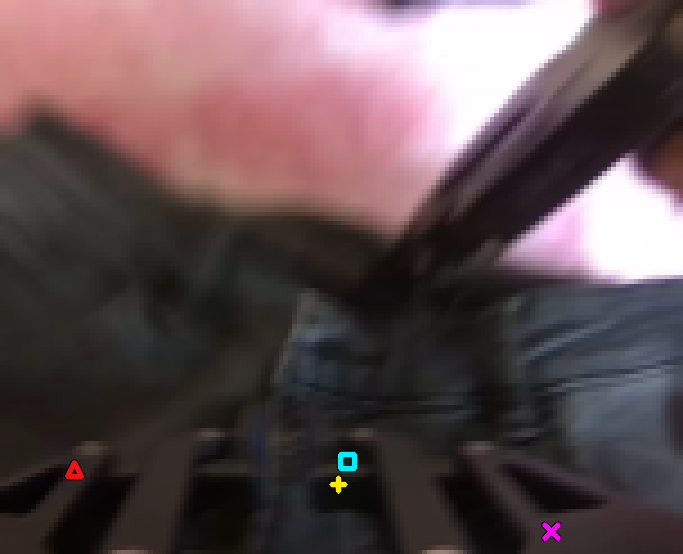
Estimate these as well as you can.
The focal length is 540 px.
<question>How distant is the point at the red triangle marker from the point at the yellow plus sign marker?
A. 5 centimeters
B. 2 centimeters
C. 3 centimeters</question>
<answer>A.</answer>
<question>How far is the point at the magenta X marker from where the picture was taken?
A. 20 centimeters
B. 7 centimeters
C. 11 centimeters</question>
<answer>B.</answer>
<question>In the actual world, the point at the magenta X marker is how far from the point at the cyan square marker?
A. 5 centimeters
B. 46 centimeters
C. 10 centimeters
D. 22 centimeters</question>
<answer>A.</answer>
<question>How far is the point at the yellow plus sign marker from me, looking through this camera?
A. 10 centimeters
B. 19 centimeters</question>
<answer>A.</answer>
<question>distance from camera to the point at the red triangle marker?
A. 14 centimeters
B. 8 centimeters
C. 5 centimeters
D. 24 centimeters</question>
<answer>B.</answer>
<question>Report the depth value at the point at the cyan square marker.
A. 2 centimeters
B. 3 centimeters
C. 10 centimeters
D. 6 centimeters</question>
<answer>C.</answer>
